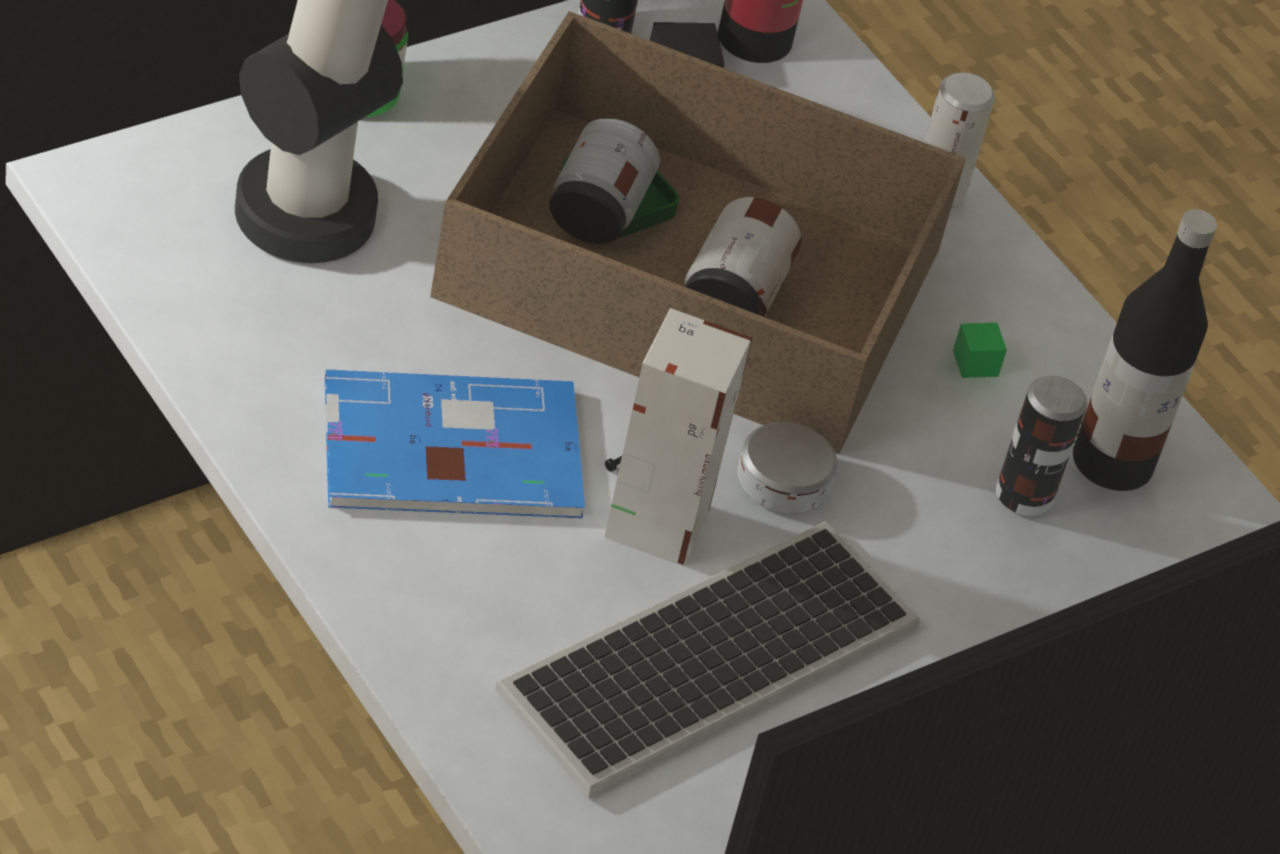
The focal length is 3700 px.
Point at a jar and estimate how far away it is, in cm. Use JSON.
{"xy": [604, 181], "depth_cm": 337.4}
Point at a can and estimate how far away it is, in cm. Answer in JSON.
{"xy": [787, 467], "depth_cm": 324.3}
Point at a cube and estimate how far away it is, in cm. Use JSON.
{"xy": [979, 350], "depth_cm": 338.0}
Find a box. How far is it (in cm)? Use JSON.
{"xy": [677, 435], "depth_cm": 308.8}
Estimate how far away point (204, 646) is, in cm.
416.8
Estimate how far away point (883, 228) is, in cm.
351.4
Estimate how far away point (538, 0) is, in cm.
404.8
